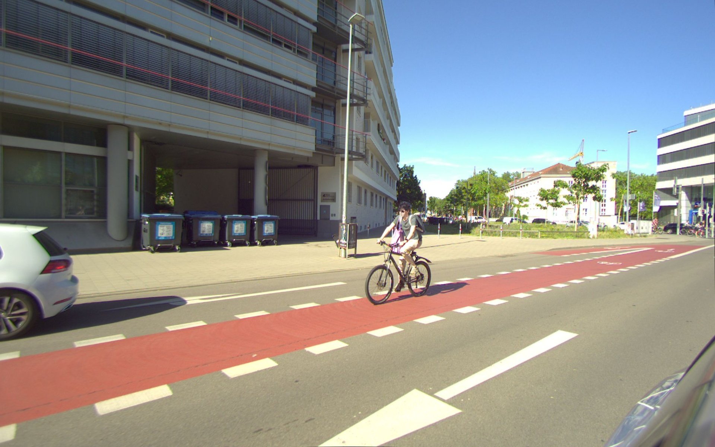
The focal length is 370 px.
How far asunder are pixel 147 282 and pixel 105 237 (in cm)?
597

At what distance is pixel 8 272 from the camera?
180 inches

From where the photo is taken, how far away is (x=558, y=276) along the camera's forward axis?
9992 millimetres

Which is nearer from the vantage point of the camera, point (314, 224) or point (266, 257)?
point (266, 257)

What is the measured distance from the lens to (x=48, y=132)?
12.1 m

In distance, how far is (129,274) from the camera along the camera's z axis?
9.01 metres

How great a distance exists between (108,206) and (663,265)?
19.4 m

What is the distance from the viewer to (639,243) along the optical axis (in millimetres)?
24515

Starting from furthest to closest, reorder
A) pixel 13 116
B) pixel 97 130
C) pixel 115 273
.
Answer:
pixel 97 130
pixel 13 116
pixel 115 273

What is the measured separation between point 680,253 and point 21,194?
87.2 ft

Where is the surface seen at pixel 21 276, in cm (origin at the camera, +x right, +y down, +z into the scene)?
(-417, 69, 464)

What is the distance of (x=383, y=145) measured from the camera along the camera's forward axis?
1375 inches

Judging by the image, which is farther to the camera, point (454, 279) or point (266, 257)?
point (266, 257)

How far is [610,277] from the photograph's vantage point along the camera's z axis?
391 inches

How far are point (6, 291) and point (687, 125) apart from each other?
103m

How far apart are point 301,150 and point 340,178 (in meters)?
4.70

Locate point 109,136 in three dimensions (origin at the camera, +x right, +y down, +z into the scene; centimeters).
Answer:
(-841, -273, 1277)

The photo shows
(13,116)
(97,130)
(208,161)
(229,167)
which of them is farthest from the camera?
(229,167)

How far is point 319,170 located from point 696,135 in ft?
285

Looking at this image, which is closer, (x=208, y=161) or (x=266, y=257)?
(x=266, y=257)

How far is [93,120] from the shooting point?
12485 mm

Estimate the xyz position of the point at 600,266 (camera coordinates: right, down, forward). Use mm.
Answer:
(8340, 1521, 12469)

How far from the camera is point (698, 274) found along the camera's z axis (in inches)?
416
